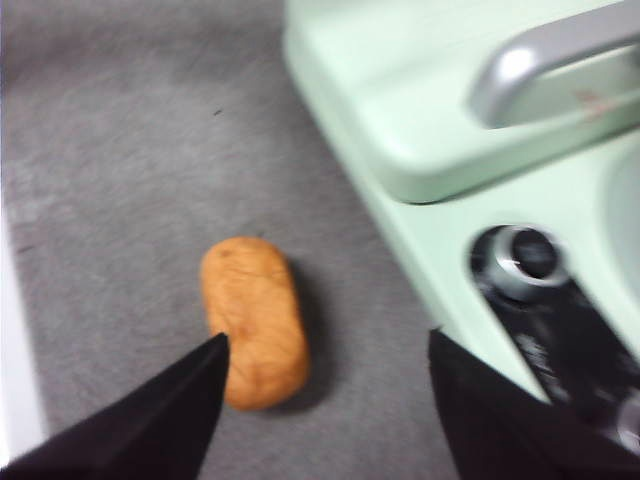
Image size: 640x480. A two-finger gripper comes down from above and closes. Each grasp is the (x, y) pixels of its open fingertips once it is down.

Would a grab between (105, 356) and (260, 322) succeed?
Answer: No

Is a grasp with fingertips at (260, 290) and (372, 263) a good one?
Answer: No

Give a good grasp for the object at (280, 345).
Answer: [[195, 343], [317, 310]]

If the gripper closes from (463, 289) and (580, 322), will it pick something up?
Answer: No

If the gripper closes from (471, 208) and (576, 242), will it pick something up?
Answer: No

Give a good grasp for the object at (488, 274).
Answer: [[477, 328], [546, 210]]

